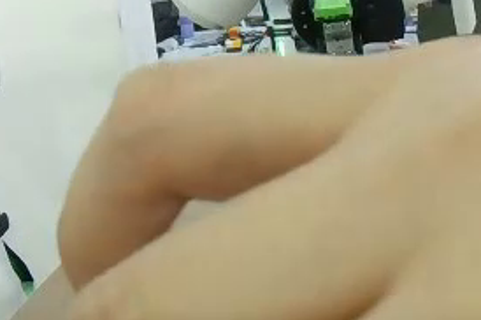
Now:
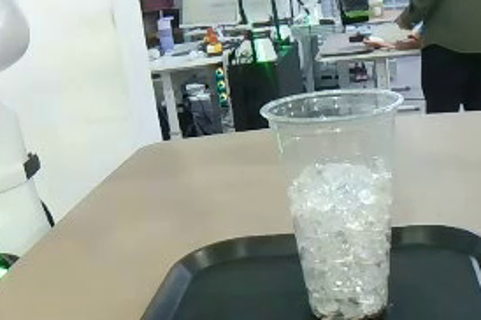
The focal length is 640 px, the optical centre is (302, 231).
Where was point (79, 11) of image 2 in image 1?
[84, 12]
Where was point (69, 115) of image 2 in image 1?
[70, 119]
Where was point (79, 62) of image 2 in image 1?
[82, 65]
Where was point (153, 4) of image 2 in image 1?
out of view
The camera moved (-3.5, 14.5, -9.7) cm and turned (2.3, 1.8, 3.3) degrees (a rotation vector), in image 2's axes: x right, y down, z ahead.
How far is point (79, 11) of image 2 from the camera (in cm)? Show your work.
Match in image 1: (84, 12)
Lens distortion: too large to triangulate
Depth ≈ 177.1 cm
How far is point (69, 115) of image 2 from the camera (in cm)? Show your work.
Match in image 1: (70, 119)
Lens distortion: too large to triangulate
Depth ≈ 189.4 cm
